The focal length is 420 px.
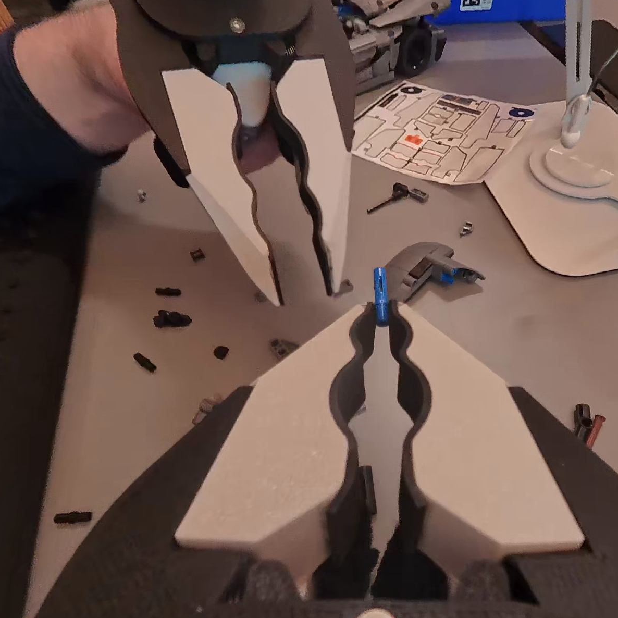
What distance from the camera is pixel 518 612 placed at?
1.76 inches

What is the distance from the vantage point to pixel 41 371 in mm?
280

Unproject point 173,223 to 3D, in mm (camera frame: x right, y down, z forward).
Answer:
(-103, -67, 375)

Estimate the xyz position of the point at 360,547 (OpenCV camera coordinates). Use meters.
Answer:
(0.027, 0.118, 0.195)

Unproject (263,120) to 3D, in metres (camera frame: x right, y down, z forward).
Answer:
(-0.019, -0.095, 0.233)

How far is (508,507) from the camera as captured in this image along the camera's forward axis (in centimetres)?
6.1

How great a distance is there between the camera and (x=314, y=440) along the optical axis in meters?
0.08

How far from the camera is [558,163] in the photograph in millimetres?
344

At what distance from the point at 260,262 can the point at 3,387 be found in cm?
17.7

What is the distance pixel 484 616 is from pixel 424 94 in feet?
1.66

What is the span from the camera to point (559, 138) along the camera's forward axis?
0.38 metres

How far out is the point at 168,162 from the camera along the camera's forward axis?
0.743ft

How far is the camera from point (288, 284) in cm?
31.6

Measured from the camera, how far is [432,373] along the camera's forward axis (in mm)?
94
